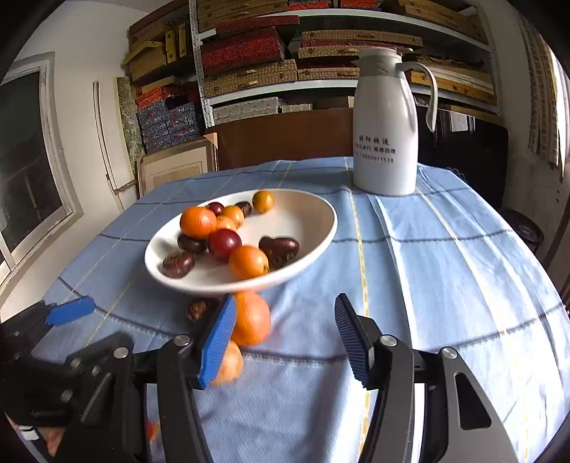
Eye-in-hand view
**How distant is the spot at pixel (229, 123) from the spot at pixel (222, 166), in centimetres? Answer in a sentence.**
Taking depth into account, the spot at pixel (222, 166) and the spot at pixel (229, 123) are 26.6 centimetres apart.

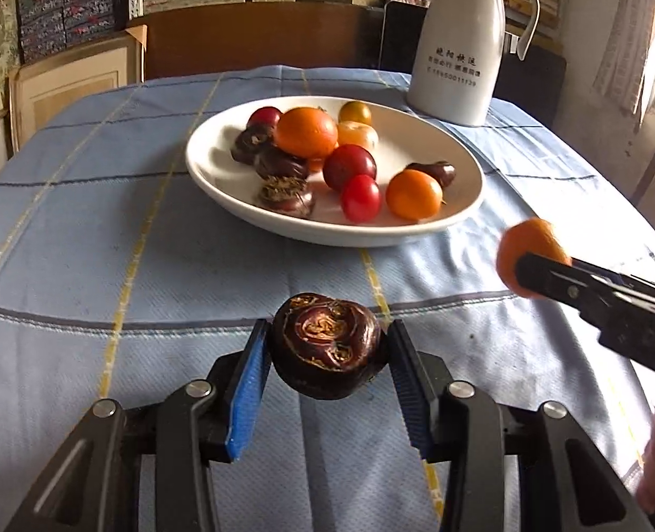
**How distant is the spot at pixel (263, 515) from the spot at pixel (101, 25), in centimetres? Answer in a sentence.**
Taking depth into account, the spot at pixel (101, 25) and the spot at pixel (263, 515) are 145.7 centimetres apart.

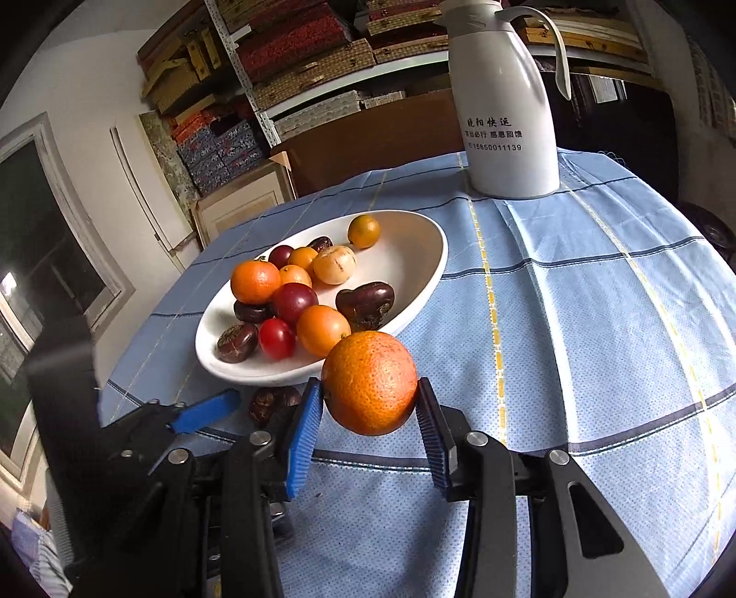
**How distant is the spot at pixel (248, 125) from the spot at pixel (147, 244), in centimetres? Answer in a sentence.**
Taking depth into account, the spot at pixel (147, 244) and the spot at pixel (248, 125) are 76.6 centimetres apart.

